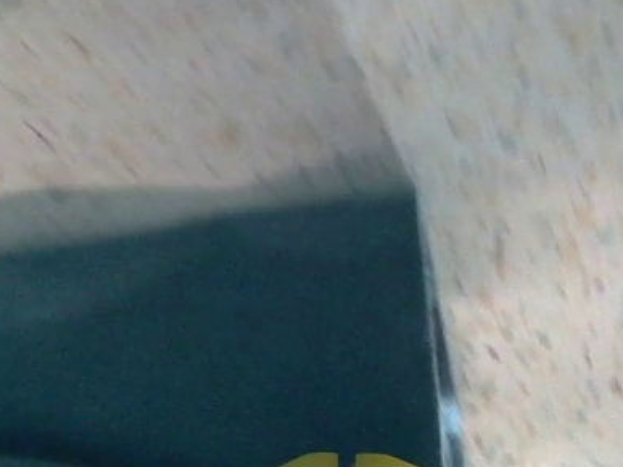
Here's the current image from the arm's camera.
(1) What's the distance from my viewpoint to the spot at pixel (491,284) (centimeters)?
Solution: 14.3 cm
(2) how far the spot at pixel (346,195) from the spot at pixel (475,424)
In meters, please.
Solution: 0.063 m
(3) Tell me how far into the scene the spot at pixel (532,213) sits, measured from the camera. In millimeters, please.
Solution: 140 mm
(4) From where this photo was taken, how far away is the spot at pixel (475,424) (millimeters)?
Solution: 148 mm
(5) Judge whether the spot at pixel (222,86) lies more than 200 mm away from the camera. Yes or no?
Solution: No
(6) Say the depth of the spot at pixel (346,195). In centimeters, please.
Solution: 14.4 cm
